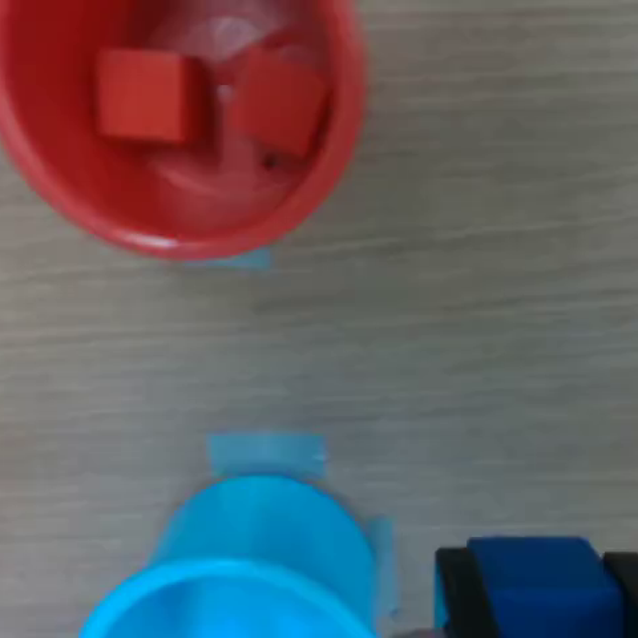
<question>Quick check: width of the cube @ (153, 99) (mm)? No need to be exact. Answer in JSON.</question>
<answer>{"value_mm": 36}</answer>
